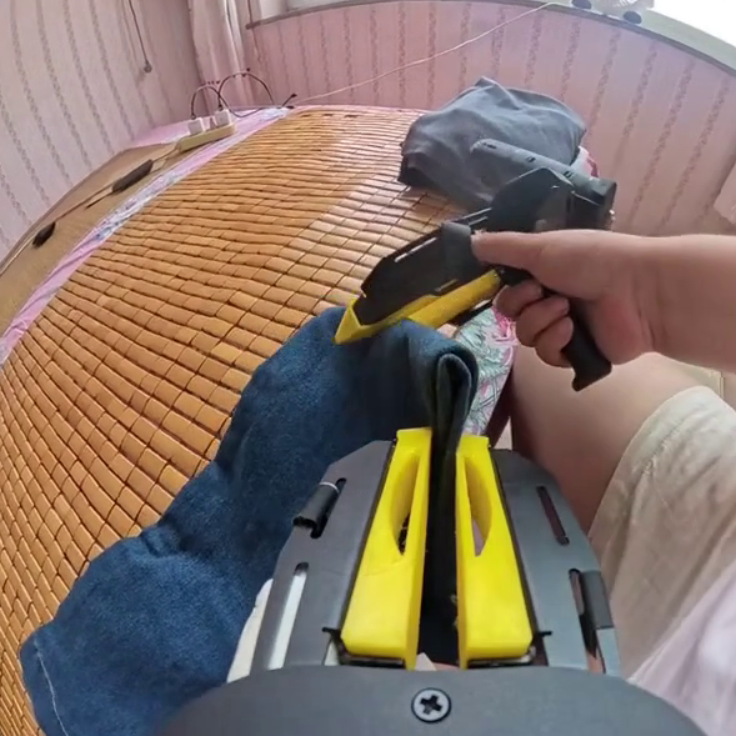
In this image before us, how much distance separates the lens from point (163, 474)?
45.0cm

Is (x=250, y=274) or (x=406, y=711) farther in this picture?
(x=250, y=274)

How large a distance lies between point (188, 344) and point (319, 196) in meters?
0.460

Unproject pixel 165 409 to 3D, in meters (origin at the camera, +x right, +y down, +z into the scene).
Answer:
(-0.319, 0.052, 0.511)

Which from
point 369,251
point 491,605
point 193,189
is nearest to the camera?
point 491,605

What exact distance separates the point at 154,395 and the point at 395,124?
1.105 meters

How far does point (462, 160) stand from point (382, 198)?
20.1 cm

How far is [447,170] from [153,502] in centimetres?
75.4

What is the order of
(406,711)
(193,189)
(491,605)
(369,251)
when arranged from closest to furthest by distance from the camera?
1. (406,711)
2. (491,605)
3. (369,251)
4. (193,189)

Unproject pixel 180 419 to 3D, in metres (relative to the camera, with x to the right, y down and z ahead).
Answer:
(-0.284, 0.066, 0.496)

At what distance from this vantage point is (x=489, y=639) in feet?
0.163

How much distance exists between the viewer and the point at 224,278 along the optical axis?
671mm

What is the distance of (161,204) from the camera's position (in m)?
0.985

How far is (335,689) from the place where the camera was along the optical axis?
4.1cm

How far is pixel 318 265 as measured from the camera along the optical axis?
2.106 feet

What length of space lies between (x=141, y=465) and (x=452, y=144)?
2.581 ft

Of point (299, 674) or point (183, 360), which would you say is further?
point (183, 360)

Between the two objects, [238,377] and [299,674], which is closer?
[299,674]

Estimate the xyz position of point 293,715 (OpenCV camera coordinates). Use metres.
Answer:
(-0.015, 0.052, 0.037)

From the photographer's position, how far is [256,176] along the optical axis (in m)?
0.942

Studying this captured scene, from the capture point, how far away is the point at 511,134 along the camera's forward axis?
0.621 m

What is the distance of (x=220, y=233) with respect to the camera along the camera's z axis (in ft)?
2.566

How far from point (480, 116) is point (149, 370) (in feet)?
2.650
